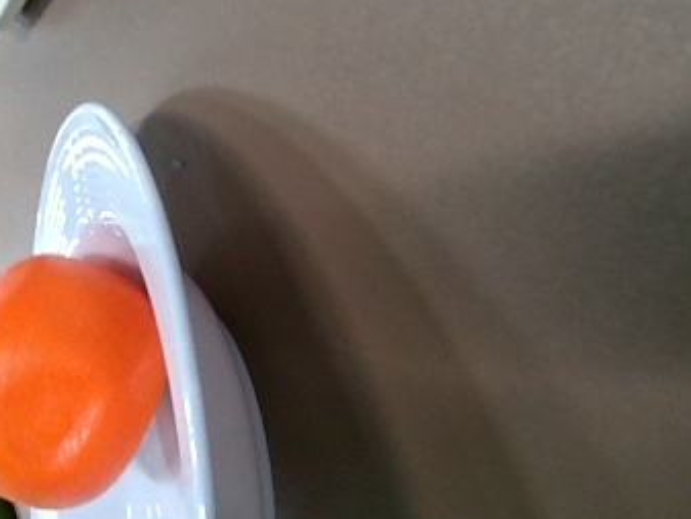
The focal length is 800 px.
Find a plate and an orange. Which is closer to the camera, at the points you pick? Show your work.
Plate: pixel (201, 476), depth: about 13.5 cm
Orange: pixel (46, 405), depth: about 20.0 cm
Comparison: 13.5 < 20.0
Closer: plate
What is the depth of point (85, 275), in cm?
21.3
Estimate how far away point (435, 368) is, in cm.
14.0
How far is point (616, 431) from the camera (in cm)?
10.8
